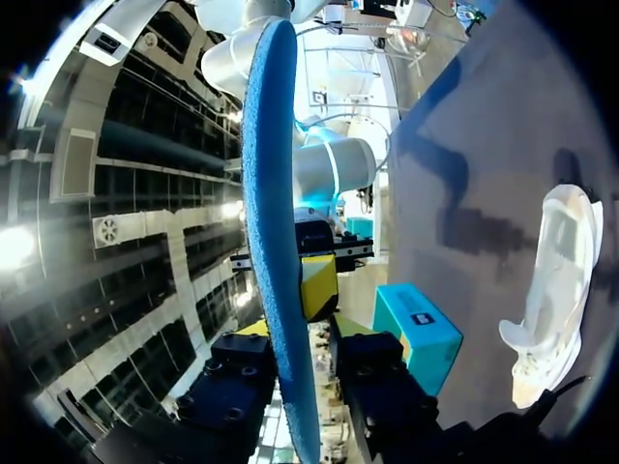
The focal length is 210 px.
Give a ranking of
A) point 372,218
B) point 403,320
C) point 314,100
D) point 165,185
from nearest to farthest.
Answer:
point 403,320 → point 372,218 → point 314,100 → point 165,185

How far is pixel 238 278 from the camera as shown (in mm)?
8185

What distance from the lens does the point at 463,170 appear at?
34.6 centimetres

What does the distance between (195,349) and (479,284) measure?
24.053 ft

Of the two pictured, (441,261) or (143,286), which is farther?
(143,286)

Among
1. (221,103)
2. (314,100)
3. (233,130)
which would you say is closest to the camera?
(314,100)

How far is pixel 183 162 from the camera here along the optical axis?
5.076 meters

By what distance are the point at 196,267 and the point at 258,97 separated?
6.848 meters

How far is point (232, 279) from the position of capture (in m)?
7.822

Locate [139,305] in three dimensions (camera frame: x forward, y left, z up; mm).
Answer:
(3585, 4169, -1711)

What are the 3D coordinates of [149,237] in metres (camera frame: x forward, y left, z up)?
(4.117, 4.072, -0.006)

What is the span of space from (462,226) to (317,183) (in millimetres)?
350

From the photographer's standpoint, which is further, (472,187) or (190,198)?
(190,198)

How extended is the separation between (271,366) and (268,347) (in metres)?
0.013

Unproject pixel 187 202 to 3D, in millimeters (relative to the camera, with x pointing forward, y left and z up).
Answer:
(5437, 3695, 1060)

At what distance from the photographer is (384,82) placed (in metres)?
2.107

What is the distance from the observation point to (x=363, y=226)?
1.505m

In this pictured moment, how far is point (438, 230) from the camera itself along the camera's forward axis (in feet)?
1.611

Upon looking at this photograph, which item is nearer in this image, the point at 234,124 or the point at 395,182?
the point at 395,182

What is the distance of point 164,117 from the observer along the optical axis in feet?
12.461

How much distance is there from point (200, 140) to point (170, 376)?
732.7 centimetres

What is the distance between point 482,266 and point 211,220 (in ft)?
23.843

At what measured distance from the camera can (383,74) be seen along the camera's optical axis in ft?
6.802
